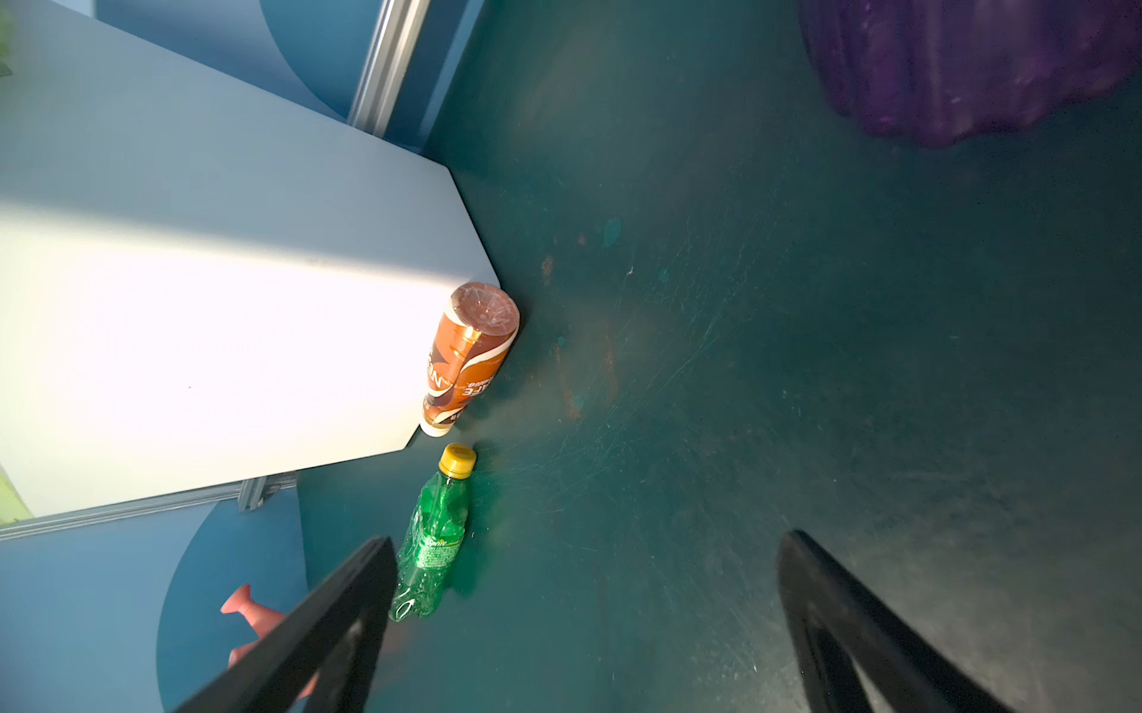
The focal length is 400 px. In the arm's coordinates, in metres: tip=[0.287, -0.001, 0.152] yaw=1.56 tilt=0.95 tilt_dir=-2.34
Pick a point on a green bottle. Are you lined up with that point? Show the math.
Green bottle: pixel (434, 536)
Where the gripper would land, going straight down: (777, 468)
Gap right in the image ≈ -0.275 m
Gap up in the image ≈ -0.084 m
Image right, in the arm's axes = (cos(yaw), sin(yaw)) = (cos(1.56), sin(1.56)) = (0.011, 1.000)
Image up, in the arm's axes = (-sin(yaw), cos(yaw)) = (-1.000, 0.011)
Move = gap right × image right + gap up × image up = -0.275 × (0.011, 1.000) + (-0.084) × (-1.000, 0.011) = (0.081, -0.276) m
Goal = tip + move = (0.287, -0.001) + (0.081, -0.276) = (0.368, -0.277) m
Length of the move = √(0.081² + (-0.276)²) = 0.288 m
Lined up (within 0.02 m)? 0.288 ≥ 0.02, so no
